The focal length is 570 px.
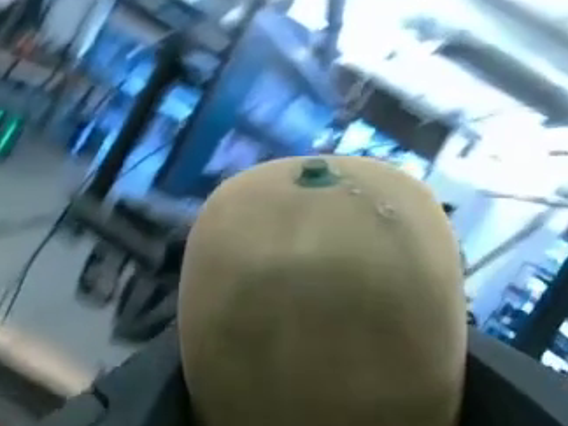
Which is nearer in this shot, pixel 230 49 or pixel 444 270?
pixel 444 270

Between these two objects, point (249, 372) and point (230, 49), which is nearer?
point (249, 372)

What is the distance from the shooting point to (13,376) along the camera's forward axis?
2.422 ft

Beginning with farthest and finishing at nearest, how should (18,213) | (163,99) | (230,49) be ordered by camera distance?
(18,213), (163,99), (230,49)

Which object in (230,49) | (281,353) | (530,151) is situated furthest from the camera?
(530,151)

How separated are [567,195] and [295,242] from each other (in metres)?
5.00

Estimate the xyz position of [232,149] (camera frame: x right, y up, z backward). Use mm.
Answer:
(-116, 139, -1267)

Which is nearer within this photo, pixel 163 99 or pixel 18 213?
pixel 163 99

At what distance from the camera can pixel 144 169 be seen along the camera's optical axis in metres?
1.23

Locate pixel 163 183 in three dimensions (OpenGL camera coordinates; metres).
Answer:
(-0.239, 0.058, -1.124)

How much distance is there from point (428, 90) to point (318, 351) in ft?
15.48

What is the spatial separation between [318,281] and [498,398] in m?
0.03

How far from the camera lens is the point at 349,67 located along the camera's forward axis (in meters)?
4.47

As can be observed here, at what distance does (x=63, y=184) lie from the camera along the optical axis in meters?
5.09

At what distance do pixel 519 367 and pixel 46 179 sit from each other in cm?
547.7

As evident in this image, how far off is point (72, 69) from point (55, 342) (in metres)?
2.99

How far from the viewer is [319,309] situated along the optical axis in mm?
78

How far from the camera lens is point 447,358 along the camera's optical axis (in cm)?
8.2

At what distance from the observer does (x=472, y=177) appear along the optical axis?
15.536 feet

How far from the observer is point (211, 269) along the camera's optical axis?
0.08 meters

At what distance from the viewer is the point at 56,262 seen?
137.40 inches

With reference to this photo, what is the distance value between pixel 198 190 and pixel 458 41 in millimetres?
3652

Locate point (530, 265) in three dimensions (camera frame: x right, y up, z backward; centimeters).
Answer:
(179.5, -38.7, -417.3)
